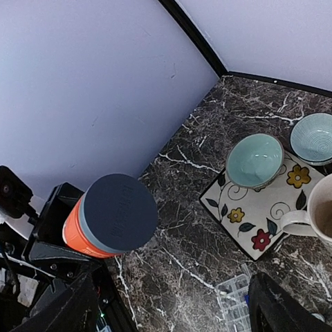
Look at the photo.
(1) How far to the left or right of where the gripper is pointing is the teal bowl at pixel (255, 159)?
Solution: 167 mm right, roughly.
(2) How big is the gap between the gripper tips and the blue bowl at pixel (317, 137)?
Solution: About 438 mm.
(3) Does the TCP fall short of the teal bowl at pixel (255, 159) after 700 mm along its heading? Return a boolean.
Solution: False
